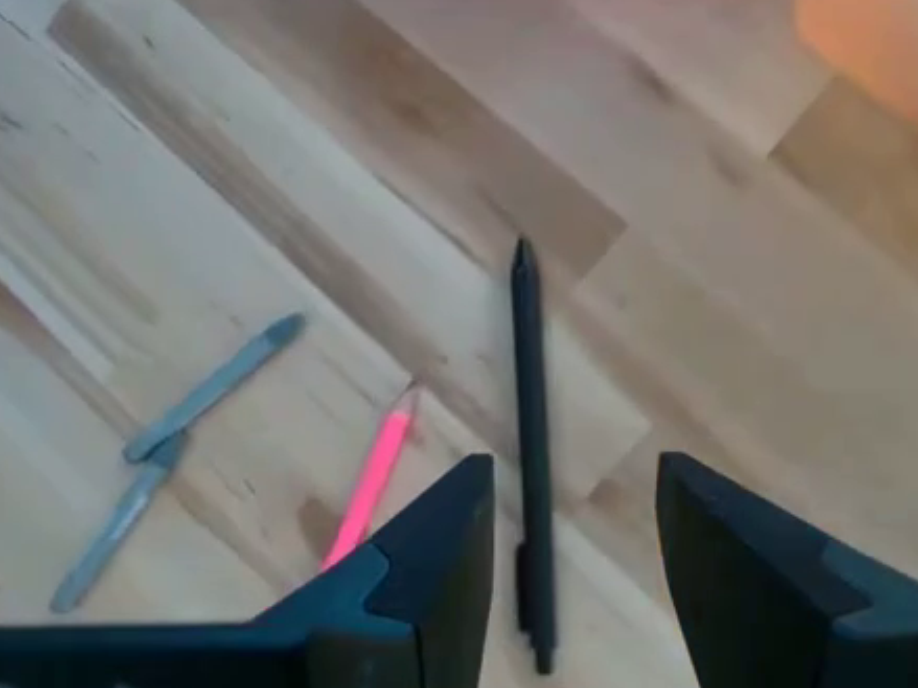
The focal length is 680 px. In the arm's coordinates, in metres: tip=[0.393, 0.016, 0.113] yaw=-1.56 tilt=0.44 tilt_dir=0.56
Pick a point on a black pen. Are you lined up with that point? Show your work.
Black pen: pixel (523, 440)
Where the gripper would land: (639, 426)
Error right in the image ≈ -0.039 m
Error up in the image ≈ -0.005 m
Image right, in the arm's axes = (cos(yaw), sin(yaw)) = (cos(-1.56), sin(-1.56)) = (0.011, -1.000)
Image up, in the arm's axes = (-sin(yaw), cos(yaw)) = (1.000, 0.011)
Move = error right × image right + error up × image up = -0.039 × (0.011, -1.000) + (-0.005) × (1.000, 0.011) = (-0.005, 0.039) m
Goal = tip + move = (0.393, 0.016) + (-0.005, 0.039) = (0.388, 0.055) m
Length of the move = √((-0.005)² + 0.039²) = 0.039 m
Lined up (within 0.02 m)? 0.039 ≥ 0.02, so no
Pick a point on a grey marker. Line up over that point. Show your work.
Grey marker: pixel (216, 390)
Where the gripper would land: (639, 426)
Error right in the image ≈ -0.157 m
Error up in the image ≈ 0.012 m
Image right, in the arm's axes = (cos(yaw), sin(yaw)) = (cos(-1.56), sin(-1.56)) = (0.011, -1.000)
Image up, in the arm's axes = (-sin(yaw), cos(yaw)) = (1.000, 0.011)
Move = error right × image right + error up × image up = -0.157 × (0.011, -1.000) + 0.012 × (1.000, 0.011) = (0.010, 0.157) m
Goal = tip + move = (0.393, 0.016) + (0.010, 0.157) = (0.403, 0.173) m
Length of the move = √(0.010² + 0.157²) = 0.157 m
Lined up already (within 0.02 m)? 0.157 ≥ 0.02, so no
